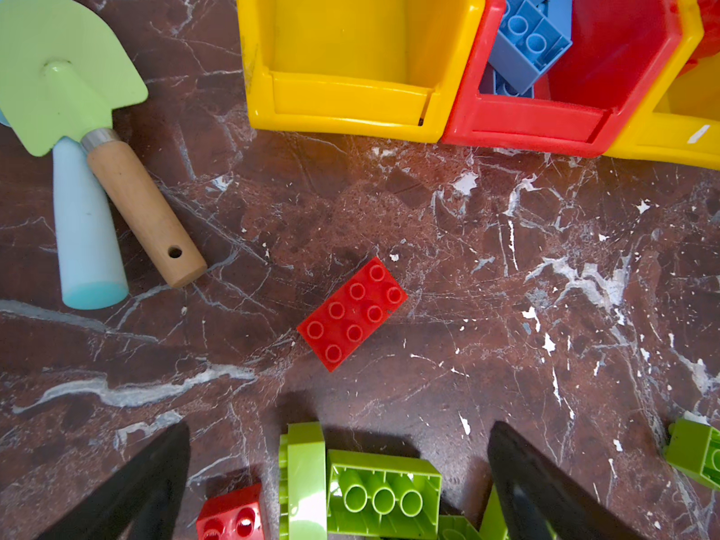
### From where this photo was taken, how far away is the point at column 322, row 495? A rough figure will do. Write numbers in words.
Fifteen centimetres

### For my depth test, please say which of the point at column 480, row 24 and the point at column 600, row 253 is the farther object.
The point at column 600, row 253

### How distant is the point at column 144, row 139 from the green toy trowel near column 63, row 80? A rough figure will do. Write numbers in words.
Four centimetres

### Depth of the green toy trowel near column 63, row 80 from the viewer? A rough figure will do. Write numbers in words.
Fifteen centimetres

### The point at column 144, row 139 — depth? A rough figure will do. Write numbers in words.
Eighteen centimetres

